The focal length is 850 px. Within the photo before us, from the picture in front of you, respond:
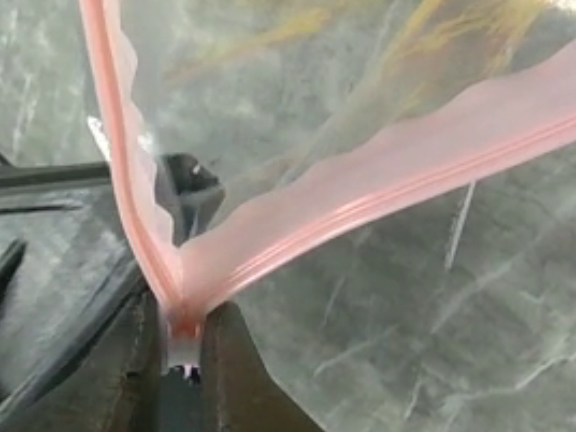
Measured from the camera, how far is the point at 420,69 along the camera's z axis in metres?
0.23

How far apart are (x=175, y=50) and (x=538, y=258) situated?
160 mm

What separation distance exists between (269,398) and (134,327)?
0.03m

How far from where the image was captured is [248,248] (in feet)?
0.52

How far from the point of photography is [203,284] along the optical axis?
0.15 metres

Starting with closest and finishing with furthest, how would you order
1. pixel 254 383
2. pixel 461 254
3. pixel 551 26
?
pixel 254 383
pixel 551 26
pixel 461 254

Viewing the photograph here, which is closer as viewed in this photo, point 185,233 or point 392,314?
point 185,233

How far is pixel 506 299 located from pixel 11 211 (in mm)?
138

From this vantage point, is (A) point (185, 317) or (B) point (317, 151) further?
(B) point (317, 151)

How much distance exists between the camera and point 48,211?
167 millimetres

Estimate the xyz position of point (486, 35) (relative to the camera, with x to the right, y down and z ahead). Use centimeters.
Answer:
(5.0, -4.5, 21.7)

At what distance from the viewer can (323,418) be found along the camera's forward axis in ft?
1.05

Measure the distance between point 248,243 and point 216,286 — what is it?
1.2cm

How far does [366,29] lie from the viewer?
248 mm

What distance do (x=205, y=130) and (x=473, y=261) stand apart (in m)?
0.12

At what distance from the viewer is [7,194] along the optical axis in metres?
0.17

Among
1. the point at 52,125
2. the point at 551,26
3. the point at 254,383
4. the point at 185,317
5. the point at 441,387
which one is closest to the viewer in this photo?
the point at 254,383

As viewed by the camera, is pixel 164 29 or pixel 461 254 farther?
pixel 164 29

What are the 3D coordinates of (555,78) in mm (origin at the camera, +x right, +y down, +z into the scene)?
(63, -32, 205)

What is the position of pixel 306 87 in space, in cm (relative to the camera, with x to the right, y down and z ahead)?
(0.5, -4.1, 27.2)

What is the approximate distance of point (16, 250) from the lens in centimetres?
16.9

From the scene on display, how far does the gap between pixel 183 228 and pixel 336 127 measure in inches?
4.53

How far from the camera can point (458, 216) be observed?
243 millimetres
